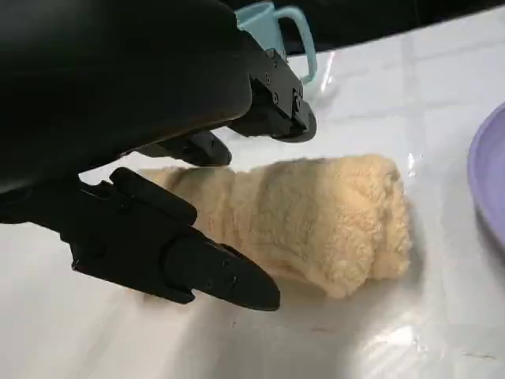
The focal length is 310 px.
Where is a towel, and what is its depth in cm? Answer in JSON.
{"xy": [323, 223], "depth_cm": 12.6}
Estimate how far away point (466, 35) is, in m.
0.30
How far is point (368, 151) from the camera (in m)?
0.22
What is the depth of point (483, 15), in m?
0.32
